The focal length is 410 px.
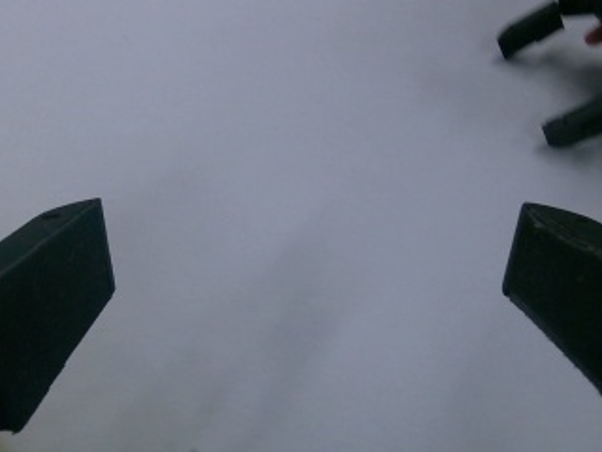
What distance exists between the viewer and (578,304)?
7.2 cm

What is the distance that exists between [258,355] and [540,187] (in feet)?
0.640

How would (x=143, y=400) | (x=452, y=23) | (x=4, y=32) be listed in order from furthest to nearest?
(x=452, y=23) > (x=4, y=32) > (x=143, y=400)

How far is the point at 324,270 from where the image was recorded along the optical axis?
0.669 ft

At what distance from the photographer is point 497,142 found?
0.880ft

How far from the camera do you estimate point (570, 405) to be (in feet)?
0.593

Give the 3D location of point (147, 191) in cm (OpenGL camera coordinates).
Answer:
(-8.3, 1.9, -21.8)

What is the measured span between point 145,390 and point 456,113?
0.247 m

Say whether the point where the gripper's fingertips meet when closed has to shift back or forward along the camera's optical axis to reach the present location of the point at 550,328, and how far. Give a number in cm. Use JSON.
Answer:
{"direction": "back", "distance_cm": 3.4}

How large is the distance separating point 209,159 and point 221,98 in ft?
0.173

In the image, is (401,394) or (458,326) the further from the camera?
(458,326)

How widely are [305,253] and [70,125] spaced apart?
0.532 feet

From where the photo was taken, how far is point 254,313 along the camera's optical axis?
0.616ft

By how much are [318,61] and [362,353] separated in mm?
207

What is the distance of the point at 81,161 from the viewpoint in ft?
0.735

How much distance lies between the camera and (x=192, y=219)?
8.30 inches

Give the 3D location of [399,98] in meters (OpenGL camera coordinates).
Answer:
(0.067, 0.086, -0.280)

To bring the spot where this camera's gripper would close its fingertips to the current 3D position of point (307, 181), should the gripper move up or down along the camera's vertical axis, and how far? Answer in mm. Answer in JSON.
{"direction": "up", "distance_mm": 27}

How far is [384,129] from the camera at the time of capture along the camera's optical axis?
10.35 inches

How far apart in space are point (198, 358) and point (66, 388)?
5.4 centimetres

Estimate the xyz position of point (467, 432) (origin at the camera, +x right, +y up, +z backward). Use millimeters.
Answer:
(68, -85, -170)

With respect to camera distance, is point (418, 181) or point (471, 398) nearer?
point (471, 398)

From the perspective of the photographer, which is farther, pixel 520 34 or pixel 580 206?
pixel 520 34

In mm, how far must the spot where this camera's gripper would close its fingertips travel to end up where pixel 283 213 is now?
108

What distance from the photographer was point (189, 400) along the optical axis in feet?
0.539

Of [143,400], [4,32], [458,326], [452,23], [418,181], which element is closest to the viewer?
[143,400]

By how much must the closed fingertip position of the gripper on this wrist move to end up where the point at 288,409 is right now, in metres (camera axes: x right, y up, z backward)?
(-0.010, -0.073, -0.055)
